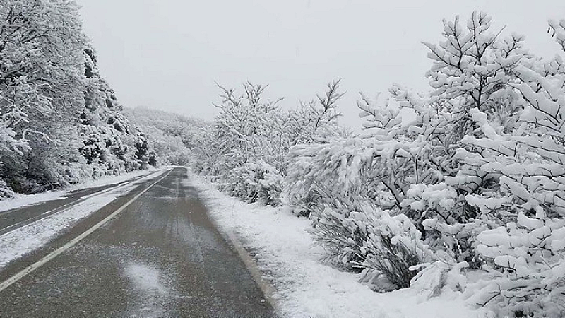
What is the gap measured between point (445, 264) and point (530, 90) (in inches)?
82.1

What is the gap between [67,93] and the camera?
1820 centimetres

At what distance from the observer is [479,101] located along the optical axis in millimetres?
5398

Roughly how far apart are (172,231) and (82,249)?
2353 mm

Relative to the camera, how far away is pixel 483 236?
10.8 feet

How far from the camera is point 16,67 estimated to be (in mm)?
16344

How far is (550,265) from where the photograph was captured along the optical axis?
3.24 meters

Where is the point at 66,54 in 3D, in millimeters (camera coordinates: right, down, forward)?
(-9455, -4581, 17828)

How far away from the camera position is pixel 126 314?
4.06 metres

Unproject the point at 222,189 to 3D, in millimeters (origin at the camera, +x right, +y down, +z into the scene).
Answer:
(-3445, 1733, 23562)

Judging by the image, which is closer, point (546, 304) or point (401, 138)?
point (546, 304)

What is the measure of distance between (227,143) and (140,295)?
19527 mm

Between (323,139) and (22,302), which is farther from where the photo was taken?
(323,139)

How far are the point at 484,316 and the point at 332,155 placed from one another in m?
2.68

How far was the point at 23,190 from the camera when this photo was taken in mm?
17609

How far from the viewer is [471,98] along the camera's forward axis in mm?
5543

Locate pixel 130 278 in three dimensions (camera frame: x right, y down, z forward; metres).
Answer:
(-1.99, 1.55, 5.33)

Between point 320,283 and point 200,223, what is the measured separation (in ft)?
19.0

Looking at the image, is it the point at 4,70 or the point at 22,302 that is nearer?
the point at 22,302

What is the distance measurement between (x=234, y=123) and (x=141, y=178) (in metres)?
15.8

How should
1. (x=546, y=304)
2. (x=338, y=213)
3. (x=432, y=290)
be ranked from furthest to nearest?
(x=338, y=213) → (x=432, y=290) → (x=546, y=304)

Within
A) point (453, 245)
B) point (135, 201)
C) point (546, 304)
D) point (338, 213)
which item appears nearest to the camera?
point (546, 304)

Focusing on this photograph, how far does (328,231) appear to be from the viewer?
6.23 metres
